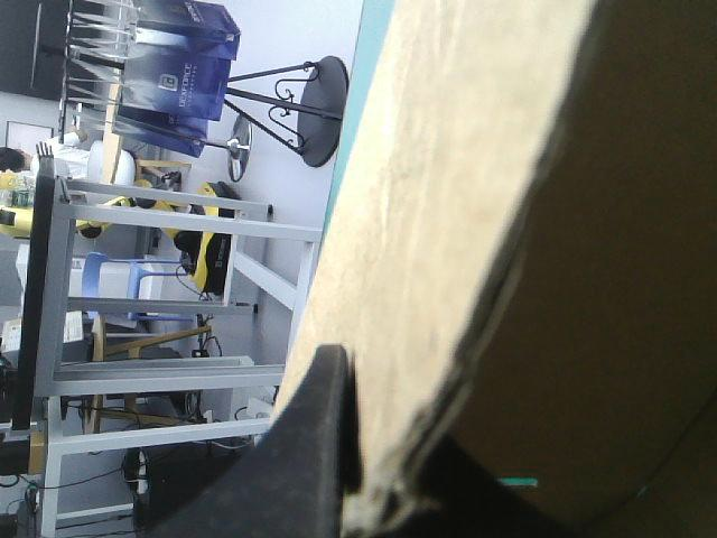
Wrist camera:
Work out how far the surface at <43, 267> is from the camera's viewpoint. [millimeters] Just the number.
1818
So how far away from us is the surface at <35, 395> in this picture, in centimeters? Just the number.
191.3
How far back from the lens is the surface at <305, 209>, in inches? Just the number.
122.5
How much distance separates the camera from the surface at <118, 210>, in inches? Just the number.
78.2
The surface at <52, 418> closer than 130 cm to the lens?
Nope.
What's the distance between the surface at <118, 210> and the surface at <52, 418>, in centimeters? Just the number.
81.5
